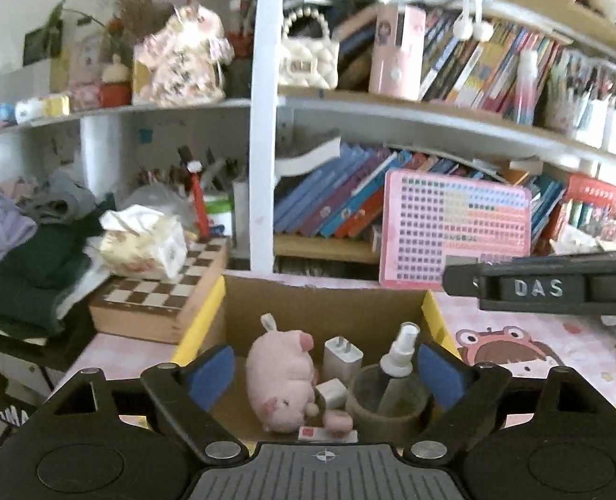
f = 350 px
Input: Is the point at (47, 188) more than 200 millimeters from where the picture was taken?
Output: Yes.
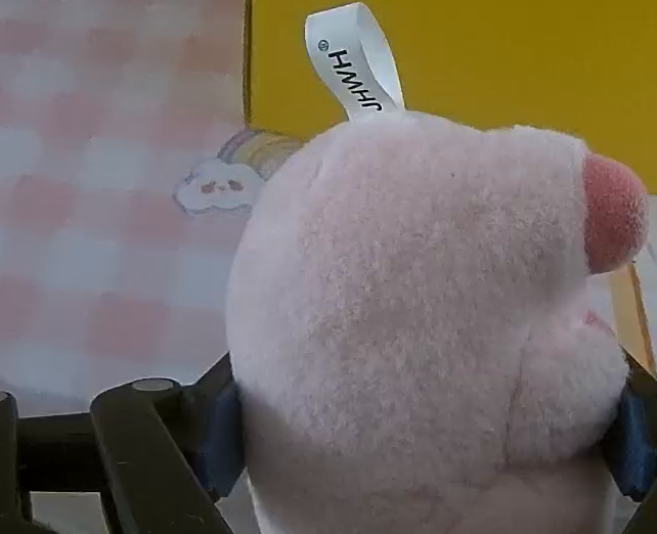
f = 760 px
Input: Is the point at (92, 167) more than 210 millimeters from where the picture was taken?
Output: Yes.
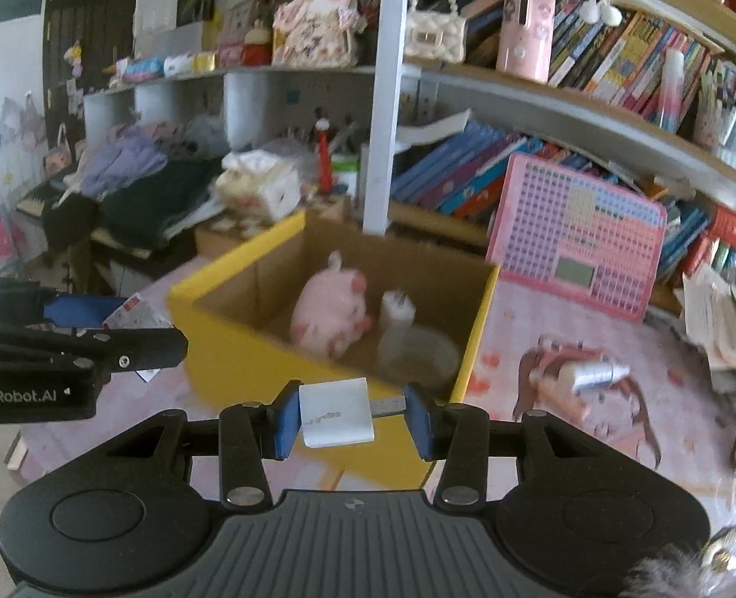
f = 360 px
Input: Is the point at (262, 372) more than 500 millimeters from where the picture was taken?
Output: No.
